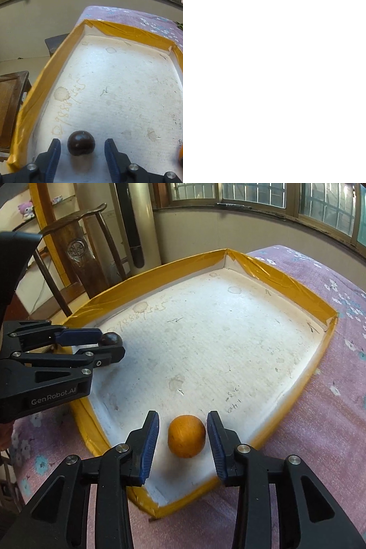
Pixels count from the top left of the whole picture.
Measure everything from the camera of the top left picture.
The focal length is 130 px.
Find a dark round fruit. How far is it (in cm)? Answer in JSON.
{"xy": [81, 143], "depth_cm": 11.4}
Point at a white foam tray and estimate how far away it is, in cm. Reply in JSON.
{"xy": [126, 89], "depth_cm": 18.2}
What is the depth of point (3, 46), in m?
1.356
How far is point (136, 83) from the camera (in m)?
0.191
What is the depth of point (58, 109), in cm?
16.0
